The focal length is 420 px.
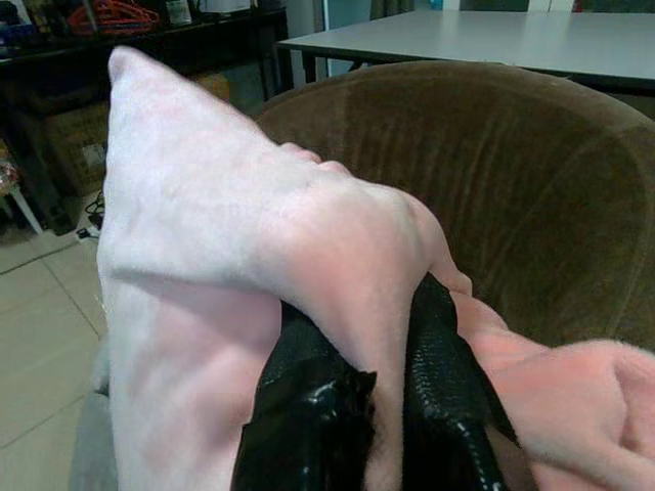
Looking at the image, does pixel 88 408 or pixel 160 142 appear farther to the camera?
pixel 88 408

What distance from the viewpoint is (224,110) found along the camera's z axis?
0.159m

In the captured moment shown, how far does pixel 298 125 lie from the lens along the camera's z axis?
2.759 ft

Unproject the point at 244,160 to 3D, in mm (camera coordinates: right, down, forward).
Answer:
(-23, -22, 112)

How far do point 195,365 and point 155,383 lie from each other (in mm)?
16

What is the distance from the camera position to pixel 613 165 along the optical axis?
52.0 cm

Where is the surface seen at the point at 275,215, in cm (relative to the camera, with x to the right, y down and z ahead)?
(-0.9, -0.4, 6.9)

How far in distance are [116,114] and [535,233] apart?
56.0cm

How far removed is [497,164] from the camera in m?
0.654

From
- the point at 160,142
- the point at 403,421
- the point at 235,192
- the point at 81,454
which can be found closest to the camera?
the point at 403,421

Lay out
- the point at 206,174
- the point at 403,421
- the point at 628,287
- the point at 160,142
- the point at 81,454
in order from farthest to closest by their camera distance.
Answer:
the point at 81,454 > the point at 628,287 > the point at 160,142 > the point at 206,174 > the point at 403,421

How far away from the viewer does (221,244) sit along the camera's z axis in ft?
0.275

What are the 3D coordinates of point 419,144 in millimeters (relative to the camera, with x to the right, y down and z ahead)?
(162, -176, 751)

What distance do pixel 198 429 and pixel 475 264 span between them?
64.7 cm

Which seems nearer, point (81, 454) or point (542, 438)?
point (542, 438)

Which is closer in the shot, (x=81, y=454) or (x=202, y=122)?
(x=202, y=122)

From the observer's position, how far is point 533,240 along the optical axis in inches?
23.06

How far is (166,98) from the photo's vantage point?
16.7cm

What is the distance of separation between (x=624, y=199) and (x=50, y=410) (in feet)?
4.397

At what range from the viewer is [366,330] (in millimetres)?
61

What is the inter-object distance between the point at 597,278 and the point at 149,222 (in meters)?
0.485

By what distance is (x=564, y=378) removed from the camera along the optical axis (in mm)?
79

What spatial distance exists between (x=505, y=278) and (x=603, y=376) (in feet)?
1.966
